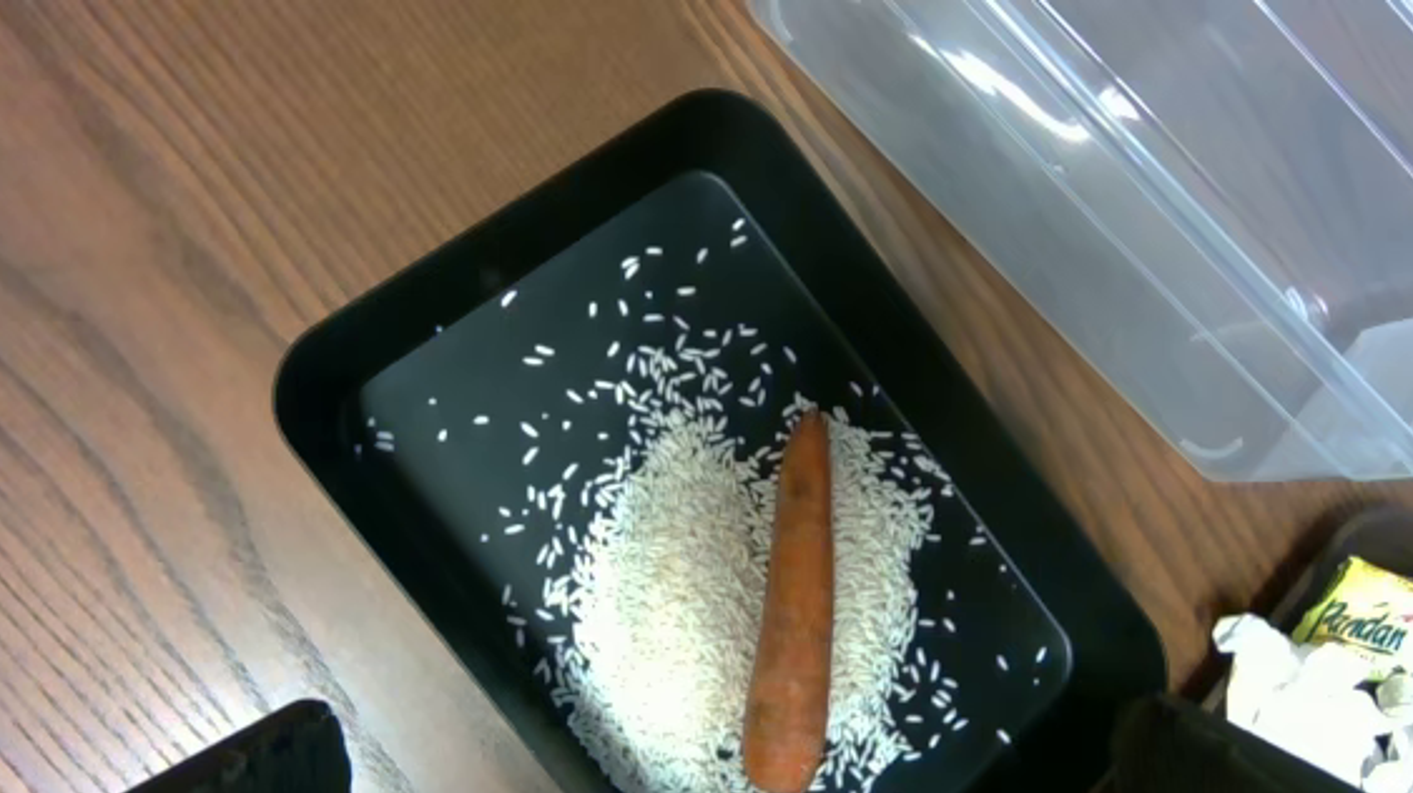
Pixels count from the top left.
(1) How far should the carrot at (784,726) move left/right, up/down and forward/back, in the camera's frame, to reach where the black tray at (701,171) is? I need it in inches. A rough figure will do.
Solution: 1in to the left, 8in up, 2in forward.
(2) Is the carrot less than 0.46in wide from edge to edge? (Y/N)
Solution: N.
